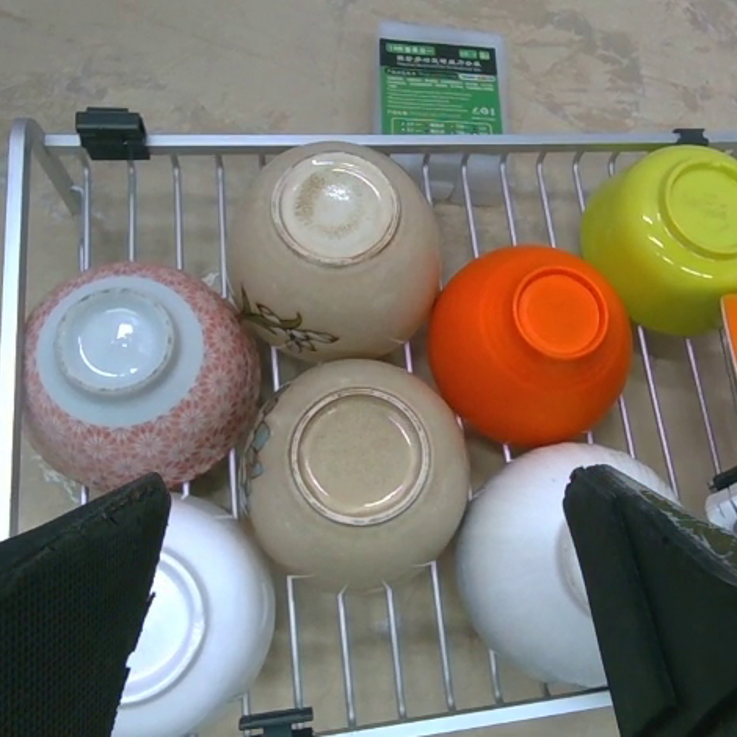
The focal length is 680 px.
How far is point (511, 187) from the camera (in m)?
0.446
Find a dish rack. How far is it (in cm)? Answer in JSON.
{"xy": [439, 689], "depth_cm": 35.8}
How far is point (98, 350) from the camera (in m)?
0.278
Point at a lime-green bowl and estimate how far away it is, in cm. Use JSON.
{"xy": [679, 226], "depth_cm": 34.9}
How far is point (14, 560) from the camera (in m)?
0.091
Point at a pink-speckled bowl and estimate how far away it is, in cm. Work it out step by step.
Position in the image: (143, 367)
Endpoints: (23, 380), (258, 369)
Span in pixels = sqrt((258 - 23)**2 + (380 - 369)**2) = 235 px
Actual span ~ 9.9 cm
Depth = focal length * actual span / span in pixels = 680 * 9.9 / 235 = 28.6 cm
